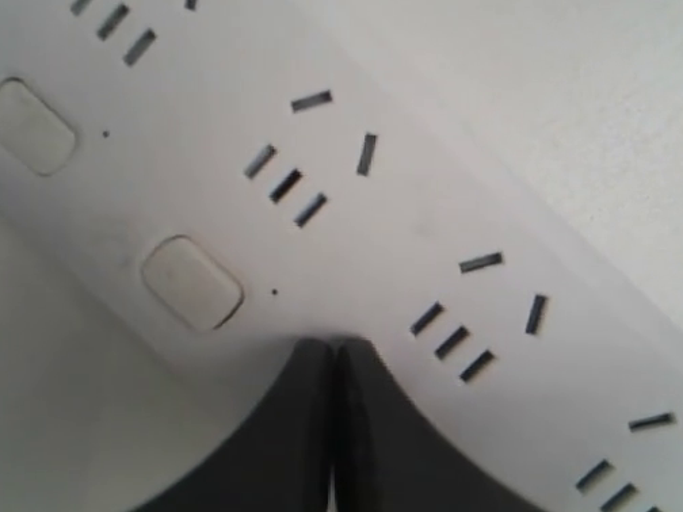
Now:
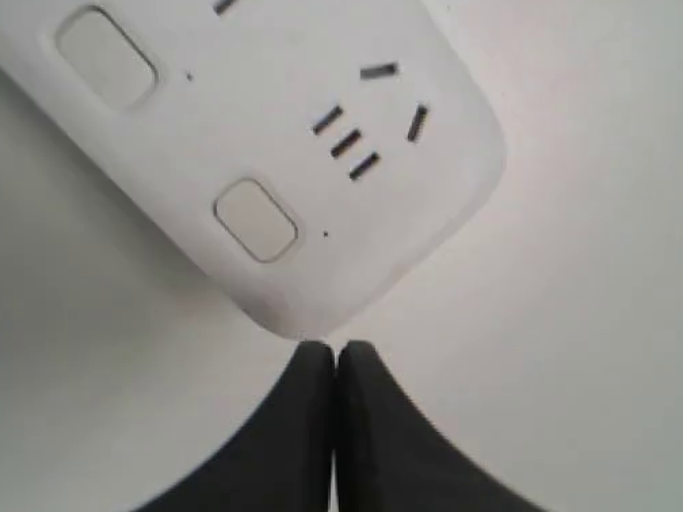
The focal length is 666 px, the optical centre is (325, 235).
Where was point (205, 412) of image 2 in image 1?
out of view
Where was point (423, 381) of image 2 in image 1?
out of view
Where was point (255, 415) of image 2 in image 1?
on the gripper
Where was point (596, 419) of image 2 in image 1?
out of view
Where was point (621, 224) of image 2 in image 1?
out of view
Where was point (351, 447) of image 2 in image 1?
on the gripper
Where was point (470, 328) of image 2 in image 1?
out of view
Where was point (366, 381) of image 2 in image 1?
on the gripper
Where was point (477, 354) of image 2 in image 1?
out of view
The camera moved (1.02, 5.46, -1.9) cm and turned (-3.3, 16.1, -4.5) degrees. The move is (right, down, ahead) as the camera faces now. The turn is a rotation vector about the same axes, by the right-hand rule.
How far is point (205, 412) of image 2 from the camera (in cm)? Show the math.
Match in image 1: out of view, so can't triangulate
Depth ≈ 17.8 cm
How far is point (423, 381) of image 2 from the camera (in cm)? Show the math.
Match in image 1: out of view, so can't triangulate
Depth ≈ 18.9 cm
